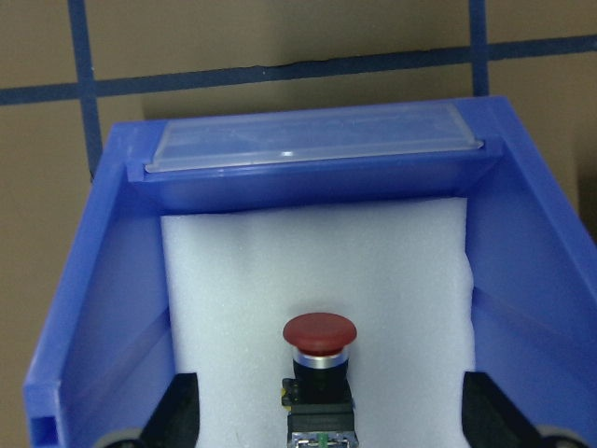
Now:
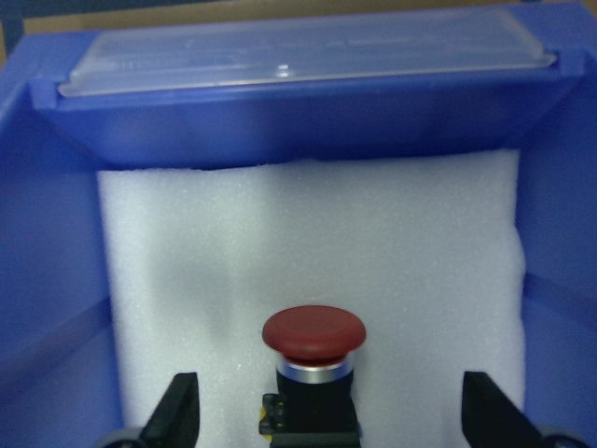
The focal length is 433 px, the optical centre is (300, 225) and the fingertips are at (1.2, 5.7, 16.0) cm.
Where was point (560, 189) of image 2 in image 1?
[496, 229]
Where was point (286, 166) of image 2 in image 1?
[298, 211]
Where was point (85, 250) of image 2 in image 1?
[152, 275]
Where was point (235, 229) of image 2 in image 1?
[261, 257]
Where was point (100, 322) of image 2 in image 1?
[164, 327]
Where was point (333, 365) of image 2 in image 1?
[334, 355]
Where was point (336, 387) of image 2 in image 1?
[336, 371]
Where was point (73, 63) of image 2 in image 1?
[153, 148]
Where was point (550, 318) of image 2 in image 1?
[492, 322]
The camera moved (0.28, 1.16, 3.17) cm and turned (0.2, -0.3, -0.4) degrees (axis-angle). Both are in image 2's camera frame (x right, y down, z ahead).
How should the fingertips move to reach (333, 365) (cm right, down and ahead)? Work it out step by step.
Same point in image 1: (334, 355)
Lens distortion: small
With the camera's turn undone = (334, 355) rotated by (-0.2, 0.3, 0.4) degrees = (335, 357)
Parallax in y = 357 − 365 = -8 px, too small to triangulate
Depth by eye ≈ 15.1 cm
Right of the camera = (x − centre x) × depth / focal length = (333 − 300) × 15.1 / 433 = 1.2 cm
Down from the camera = (y − centre y) × depth / focal length = (365 − 225) × 15.1 / 433 = 4.9 cm
Offset = (right, down, depth) − fingertips = (1.2, 4.9, 15.1) − (1.2, 5.7, 16.0) = (0.0, -0.8, -0.9) cm
Between the fingers? yes
